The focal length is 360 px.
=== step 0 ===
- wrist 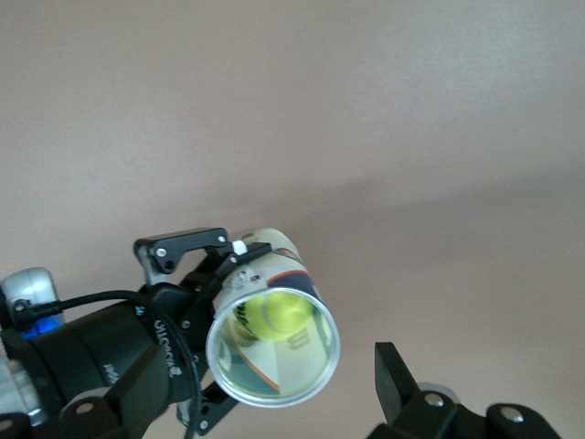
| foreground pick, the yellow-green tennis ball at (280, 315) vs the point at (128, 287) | The yellow-green tennis ball at (280, 315). |
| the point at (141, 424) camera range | 0.122 m. |
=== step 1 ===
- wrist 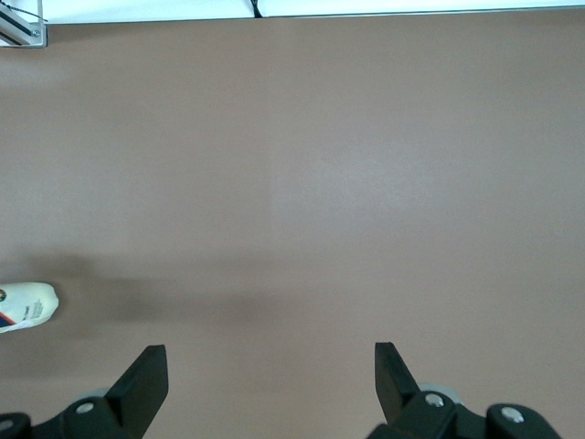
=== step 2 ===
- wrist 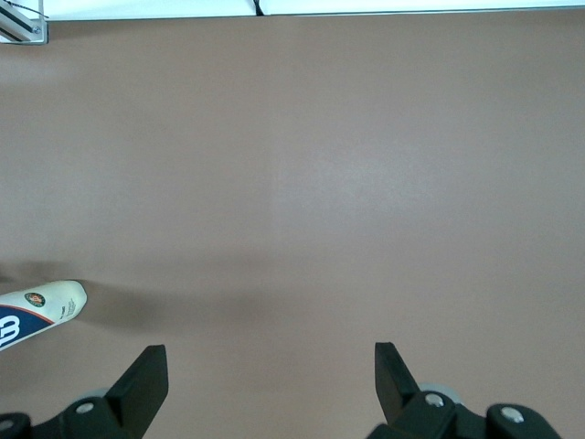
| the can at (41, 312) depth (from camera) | 0.504 m. |
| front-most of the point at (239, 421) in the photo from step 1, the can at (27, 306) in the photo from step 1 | The can at (27, 306) in the photo from step 1. |
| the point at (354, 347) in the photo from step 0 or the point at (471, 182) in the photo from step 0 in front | The point at (471, 182) in the photo from step 0. |
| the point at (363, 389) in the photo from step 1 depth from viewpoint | 0.634 m. |
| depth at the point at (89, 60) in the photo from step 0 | 0.436 m. |
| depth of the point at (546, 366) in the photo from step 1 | 0.623 m. |
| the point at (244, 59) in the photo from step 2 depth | 0.623 m. |
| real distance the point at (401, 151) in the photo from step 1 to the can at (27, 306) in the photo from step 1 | 0.663 m. |
